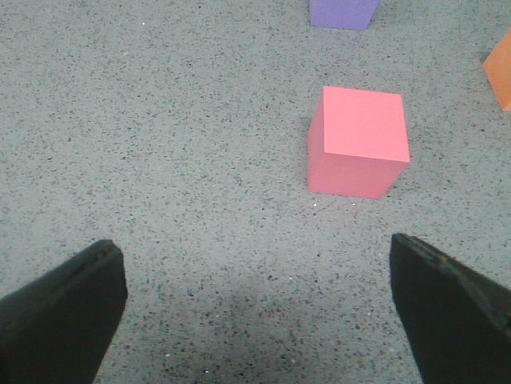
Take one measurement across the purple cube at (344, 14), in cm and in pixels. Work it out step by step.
True span ≈ 6.2 cm
Endpoints: (310, 14), (371, 14)
Span in pixels = 371 - 310 = 61 px
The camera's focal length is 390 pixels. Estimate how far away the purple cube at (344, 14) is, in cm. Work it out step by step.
Distance from the camera = focal length × true span / span in pixels = 390 × 6.2 / 61 = 39.6 cm
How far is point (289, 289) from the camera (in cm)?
27.9
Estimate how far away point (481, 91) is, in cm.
39.0
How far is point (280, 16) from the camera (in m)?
0.419
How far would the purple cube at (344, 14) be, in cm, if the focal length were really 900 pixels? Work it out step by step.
Distance from the camera = focal length × true span / span in pixels = 900 × 6.2 / 61 = 91.5 cm
